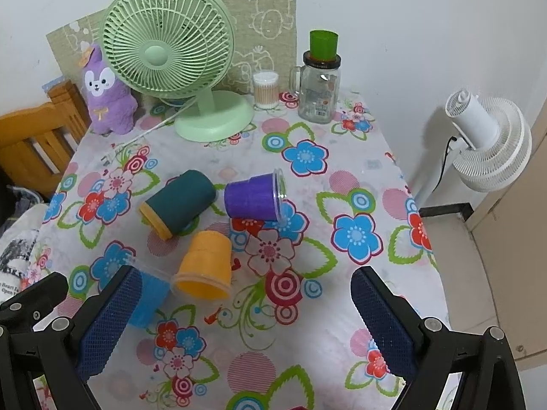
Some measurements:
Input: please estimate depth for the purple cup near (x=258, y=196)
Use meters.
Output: 0.345 m
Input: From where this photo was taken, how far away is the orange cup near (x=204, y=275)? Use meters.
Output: 0.268 m
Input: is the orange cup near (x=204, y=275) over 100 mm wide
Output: No
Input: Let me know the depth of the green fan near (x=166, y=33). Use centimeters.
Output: 29.5 cm
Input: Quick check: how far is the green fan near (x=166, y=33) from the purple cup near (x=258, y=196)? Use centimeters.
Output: 25.9 cm
